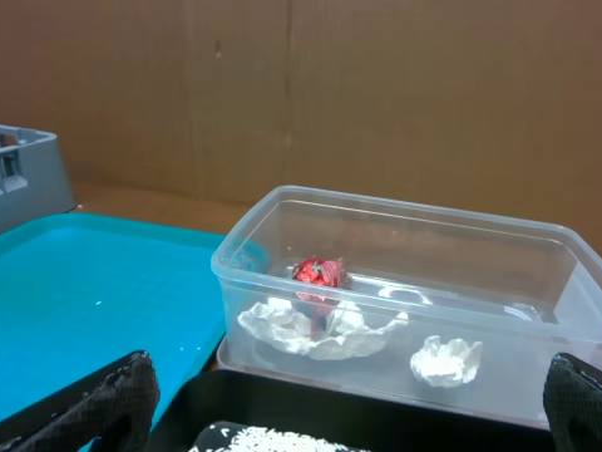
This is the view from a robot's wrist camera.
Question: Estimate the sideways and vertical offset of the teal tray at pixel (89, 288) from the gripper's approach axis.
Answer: Left 266 mm and down 158 mm.

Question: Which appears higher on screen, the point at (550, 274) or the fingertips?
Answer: The point at (550, 274).

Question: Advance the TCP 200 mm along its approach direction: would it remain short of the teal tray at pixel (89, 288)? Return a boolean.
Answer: True

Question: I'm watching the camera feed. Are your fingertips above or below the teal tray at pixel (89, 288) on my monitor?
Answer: Below.

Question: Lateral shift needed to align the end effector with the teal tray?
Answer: Left 266 mm.

